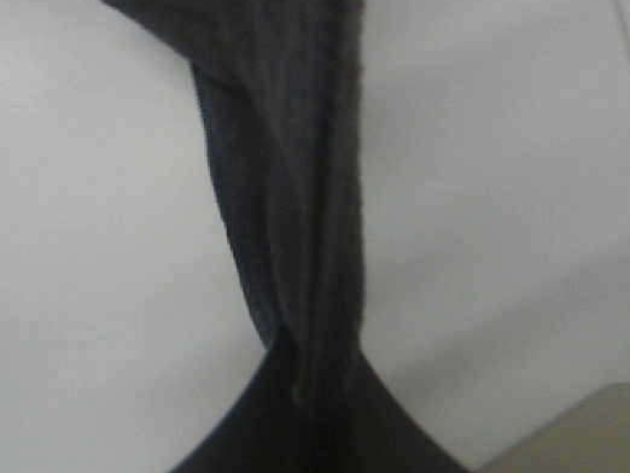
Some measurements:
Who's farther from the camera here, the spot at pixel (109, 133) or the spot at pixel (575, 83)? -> spot at pixel (575, 83)
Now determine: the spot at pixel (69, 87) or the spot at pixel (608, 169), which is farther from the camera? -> spot at pixel (608, 169)
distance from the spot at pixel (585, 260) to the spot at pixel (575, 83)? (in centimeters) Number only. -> 10.8
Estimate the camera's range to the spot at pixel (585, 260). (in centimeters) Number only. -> 37.9
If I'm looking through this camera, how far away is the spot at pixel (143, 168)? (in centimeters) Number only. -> 29.8
